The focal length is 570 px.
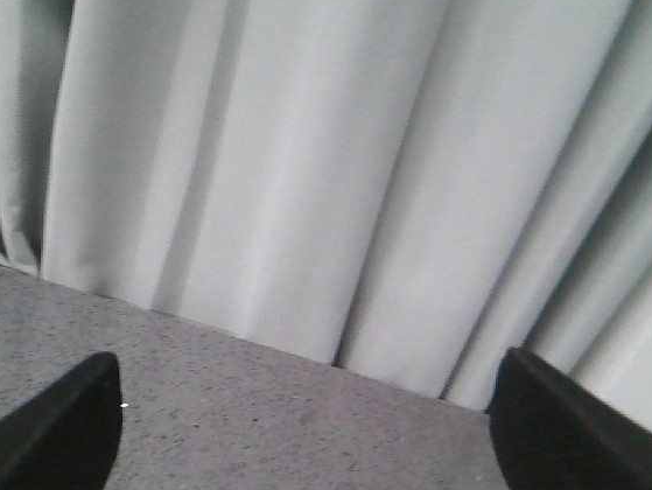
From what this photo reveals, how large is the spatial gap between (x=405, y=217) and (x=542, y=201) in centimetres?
11.1

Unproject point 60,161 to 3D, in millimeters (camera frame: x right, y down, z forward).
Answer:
(-218, -68, 466)

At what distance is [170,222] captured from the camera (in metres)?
0.523

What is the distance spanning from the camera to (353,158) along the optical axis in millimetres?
452

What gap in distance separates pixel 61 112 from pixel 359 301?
302mm

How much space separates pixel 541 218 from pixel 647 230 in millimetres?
84

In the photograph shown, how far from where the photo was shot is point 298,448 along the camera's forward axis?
0.461 meters

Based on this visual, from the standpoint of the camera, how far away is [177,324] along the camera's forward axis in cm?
54.3

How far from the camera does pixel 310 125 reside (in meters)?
0.444

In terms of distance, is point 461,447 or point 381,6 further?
point 461,447

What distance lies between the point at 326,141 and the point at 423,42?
10.2cm

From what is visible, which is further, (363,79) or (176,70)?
(176,70)

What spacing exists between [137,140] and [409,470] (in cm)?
35.8

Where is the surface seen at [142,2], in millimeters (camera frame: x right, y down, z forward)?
(-136, -180, 423)

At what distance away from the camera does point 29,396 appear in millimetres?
428

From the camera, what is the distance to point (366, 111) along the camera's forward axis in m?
0.433

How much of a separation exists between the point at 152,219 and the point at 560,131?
35.2 cm

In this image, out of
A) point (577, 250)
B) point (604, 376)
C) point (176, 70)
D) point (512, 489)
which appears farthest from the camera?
point (604, 376)

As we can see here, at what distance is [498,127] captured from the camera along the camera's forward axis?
0.442 metres

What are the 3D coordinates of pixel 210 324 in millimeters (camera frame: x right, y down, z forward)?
(-114, 79, 564)

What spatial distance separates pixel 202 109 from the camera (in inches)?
19.01

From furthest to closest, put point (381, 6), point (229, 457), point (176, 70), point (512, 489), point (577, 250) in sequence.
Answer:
point (577, 250) > point (176, 70) > point (229, 457) > point (381, 6) > point (512, 489)

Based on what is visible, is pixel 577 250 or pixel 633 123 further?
pixel 577 250
